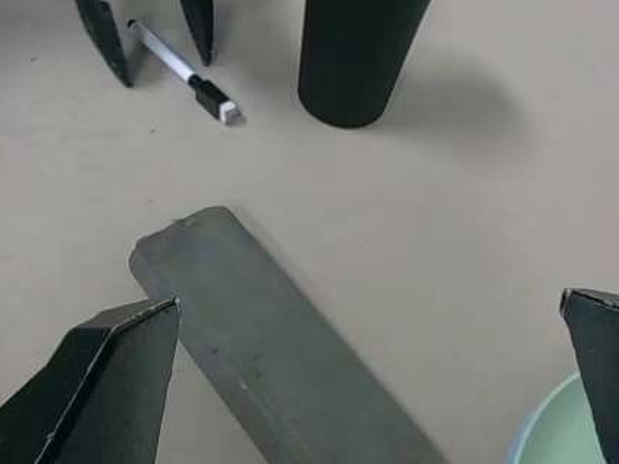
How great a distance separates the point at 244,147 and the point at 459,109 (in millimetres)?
156

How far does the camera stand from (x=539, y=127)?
0.40 meters

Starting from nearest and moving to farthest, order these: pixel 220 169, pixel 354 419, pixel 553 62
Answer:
1. pixel 354 419
2. pixel 220 169
3. pixel 553 62

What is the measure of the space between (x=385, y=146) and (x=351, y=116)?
0.03 meters

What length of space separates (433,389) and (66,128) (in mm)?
255

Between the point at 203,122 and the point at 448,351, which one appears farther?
the point at 203,122

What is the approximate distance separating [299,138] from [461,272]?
12.7 cm

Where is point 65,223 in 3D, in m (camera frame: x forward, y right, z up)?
(0.305, -0.130, 0.004)

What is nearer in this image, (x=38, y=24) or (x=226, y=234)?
(x=226, y=234)

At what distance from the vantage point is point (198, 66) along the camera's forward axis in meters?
0.39

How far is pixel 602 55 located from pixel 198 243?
0.38 meters

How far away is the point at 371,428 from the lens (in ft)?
0.79

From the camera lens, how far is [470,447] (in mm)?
260

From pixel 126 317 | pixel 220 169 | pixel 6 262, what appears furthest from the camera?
pixel 220 169

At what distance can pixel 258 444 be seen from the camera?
9.59 inches

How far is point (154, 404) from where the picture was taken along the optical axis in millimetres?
92

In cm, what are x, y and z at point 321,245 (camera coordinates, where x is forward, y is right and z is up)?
(31.7, 0.7, -0.8)

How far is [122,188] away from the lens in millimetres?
321

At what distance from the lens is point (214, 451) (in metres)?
0.24

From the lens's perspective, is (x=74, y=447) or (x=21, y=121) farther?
(x=21, y=121)

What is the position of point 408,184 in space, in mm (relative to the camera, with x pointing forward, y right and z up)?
(353, 60, 29)

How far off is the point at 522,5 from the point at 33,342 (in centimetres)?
45.9

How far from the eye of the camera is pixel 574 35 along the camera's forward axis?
1.580ft
